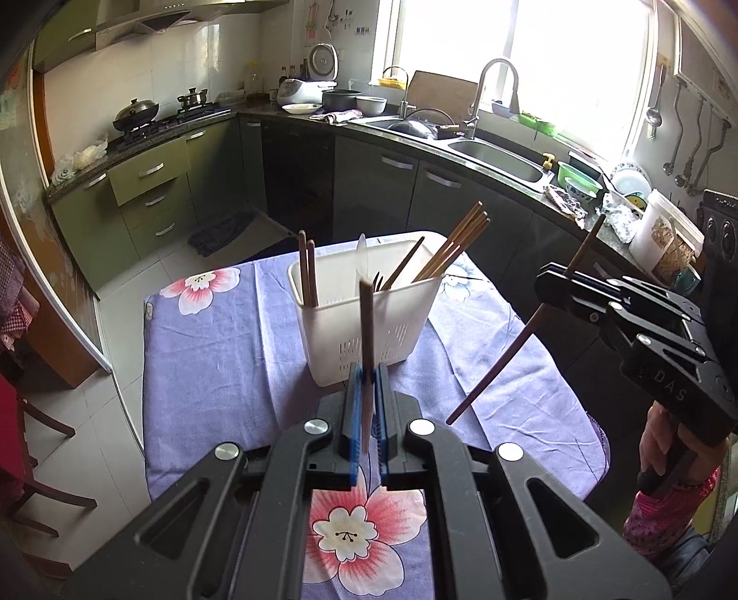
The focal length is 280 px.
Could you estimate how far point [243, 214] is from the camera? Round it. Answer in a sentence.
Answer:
The range from the camera to point [243, 214] is 72 in.
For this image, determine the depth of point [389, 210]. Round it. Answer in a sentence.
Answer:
The camera depth at point [389, 210] is 41 in.
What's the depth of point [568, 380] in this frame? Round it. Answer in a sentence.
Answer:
Measured from the camera, point [568, 380] is 33 in away.
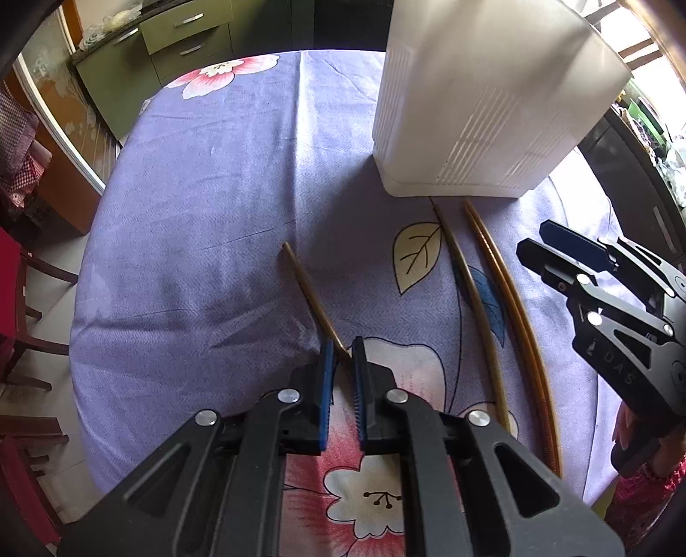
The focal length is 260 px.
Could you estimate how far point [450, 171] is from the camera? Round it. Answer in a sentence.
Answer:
The range from the camera to point [450, 171] is 5 in.
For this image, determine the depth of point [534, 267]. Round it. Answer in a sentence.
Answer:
The camera depth at point [534, 267] is 5 in.
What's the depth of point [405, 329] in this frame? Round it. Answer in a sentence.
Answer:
Measured from the camera, point [405, 329] is 5 in away.
